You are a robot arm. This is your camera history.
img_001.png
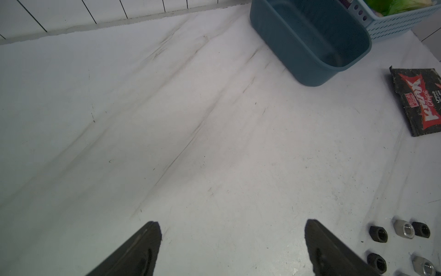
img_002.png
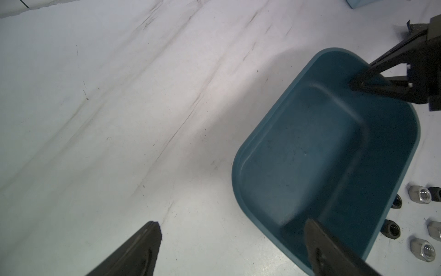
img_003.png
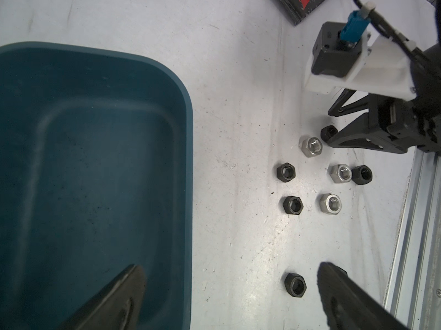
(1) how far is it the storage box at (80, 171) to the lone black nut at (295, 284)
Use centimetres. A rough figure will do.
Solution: 26
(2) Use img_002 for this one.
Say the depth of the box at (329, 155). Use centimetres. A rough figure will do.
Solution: 24
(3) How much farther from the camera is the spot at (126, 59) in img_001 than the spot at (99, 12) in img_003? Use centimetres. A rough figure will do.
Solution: 4
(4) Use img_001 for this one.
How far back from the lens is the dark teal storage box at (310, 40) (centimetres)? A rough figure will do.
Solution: 37
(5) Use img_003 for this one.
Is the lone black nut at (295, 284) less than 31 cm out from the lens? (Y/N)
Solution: Y.
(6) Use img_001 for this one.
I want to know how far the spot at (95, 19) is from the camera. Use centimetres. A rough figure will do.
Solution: 27
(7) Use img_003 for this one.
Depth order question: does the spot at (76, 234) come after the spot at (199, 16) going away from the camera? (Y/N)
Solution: N.
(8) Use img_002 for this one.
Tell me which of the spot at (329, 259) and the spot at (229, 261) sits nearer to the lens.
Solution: spot at (329, 259)
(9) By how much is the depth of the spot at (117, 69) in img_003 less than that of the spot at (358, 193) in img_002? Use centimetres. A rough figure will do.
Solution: 3
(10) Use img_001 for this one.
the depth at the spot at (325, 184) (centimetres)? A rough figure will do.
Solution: 26
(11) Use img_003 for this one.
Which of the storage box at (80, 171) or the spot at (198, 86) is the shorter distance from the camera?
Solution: storage box at (80, 171)
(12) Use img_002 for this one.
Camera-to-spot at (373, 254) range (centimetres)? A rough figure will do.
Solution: 22
